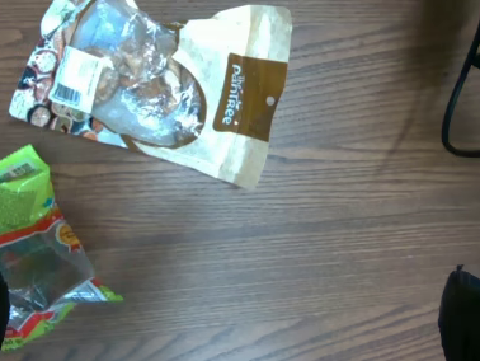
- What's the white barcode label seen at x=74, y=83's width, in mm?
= 34
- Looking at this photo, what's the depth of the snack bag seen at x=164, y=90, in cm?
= 35.6
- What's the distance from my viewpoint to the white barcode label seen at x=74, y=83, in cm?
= 34.2
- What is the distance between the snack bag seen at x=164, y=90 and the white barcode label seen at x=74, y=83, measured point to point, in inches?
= 2.9
